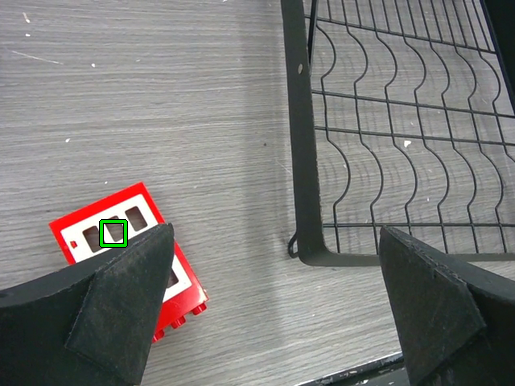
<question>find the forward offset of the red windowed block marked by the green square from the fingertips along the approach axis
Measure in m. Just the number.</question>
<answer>0.045</answer>
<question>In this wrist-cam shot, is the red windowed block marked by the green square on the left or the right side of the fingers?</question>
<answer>left</answer>
